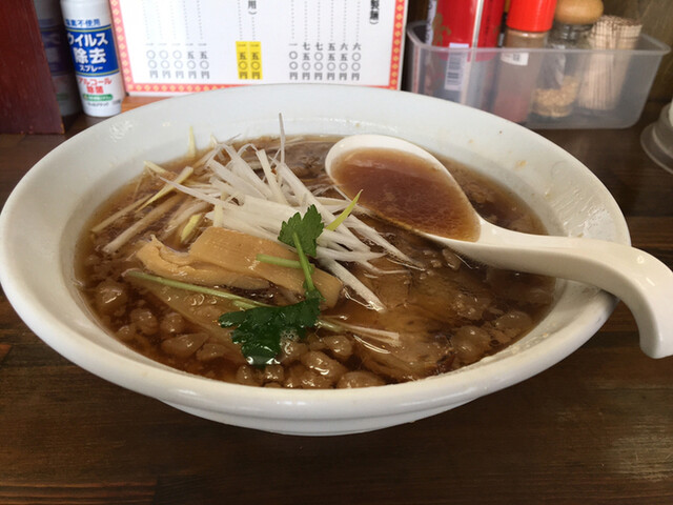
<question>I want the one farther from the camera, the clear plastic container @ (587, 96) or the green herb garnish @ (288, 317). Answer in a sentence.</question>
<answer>Given the clear plastic container @ (587, 96) and the green herb garnish @ (288, 317), the farther one from the lens is the clear plastic container.</answer>
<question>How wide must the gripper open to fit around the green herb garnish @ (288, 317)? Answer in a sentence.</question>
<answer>Measured across, the green herb garnish @ (288, 317) comes to 3.8 cm.</answer>
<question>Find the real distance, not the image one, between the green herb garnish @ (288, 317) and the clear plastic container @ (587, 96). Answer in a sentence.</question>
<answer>distance from the green herb garnish @ (288, 317) to the clear plastic container @ (587, 96) is roughly 35.7 cm</answer>
